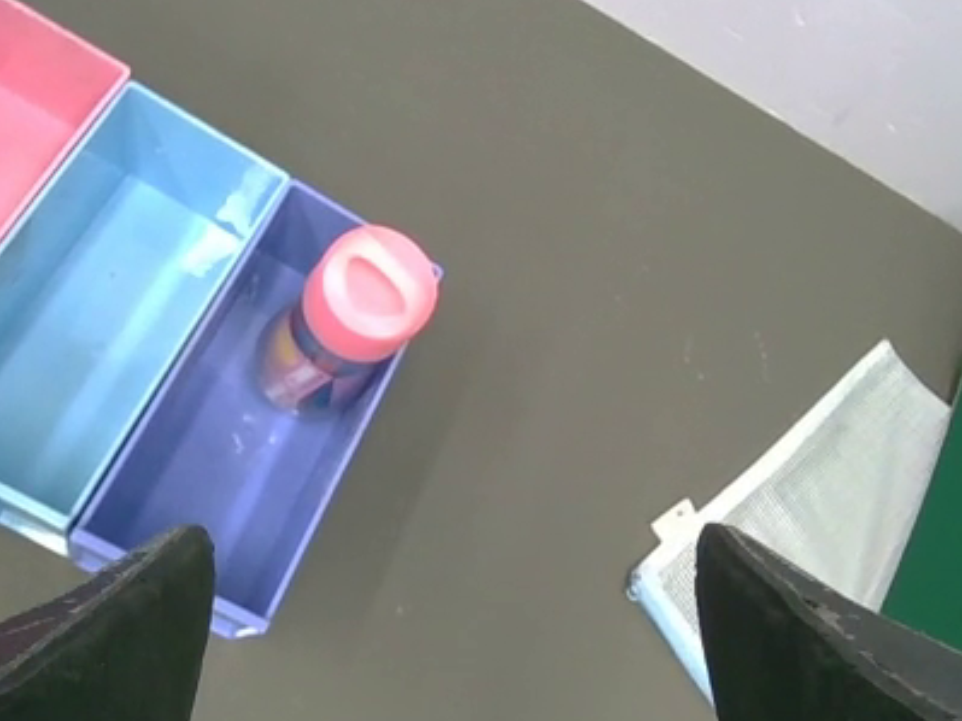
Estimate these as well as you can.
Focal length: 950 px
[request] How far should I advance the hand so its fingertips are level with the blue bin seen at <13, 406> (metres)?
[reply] Still 0.175 metres.
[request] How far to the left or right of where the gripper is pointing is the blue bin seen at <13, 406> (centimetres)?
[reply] 18.9 centimetres to the left or so.
